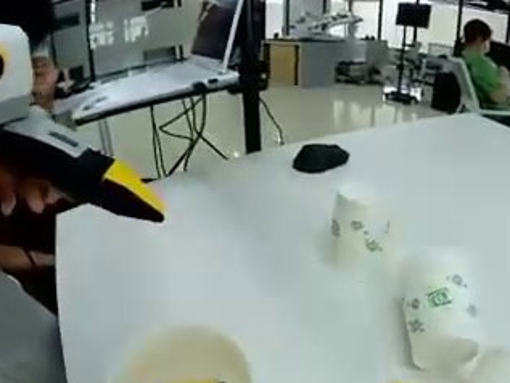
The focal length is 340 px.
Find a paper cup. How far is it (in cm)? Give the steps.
Position in the image: (361, 227)
Edge pixels: (332, 226), (391, 226)
Size in the image = 391 - 332 = 59 px
Physical size ~ 5.9 cm
Distance from the camera = focal length * physical size / size in the image = 340 * 5.9 / 59 = 34.0 cm
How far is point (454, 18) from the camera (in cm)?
432.9
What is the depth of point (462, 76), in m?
1.84
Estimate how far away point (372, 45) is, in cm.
464.1
